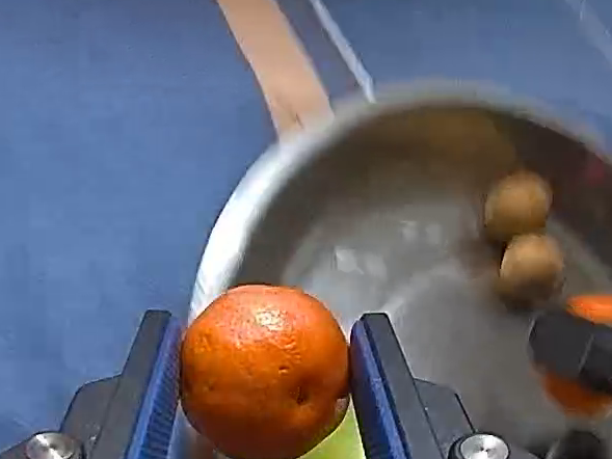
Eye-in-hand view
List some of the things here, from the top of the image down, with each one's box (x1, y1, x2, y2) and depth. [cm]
1. brown longan fruit: [484, 170, 553, 243]; 23.0 cm
2. brown longan fruit: [496, 234, 565, 304]; 21.8 cm

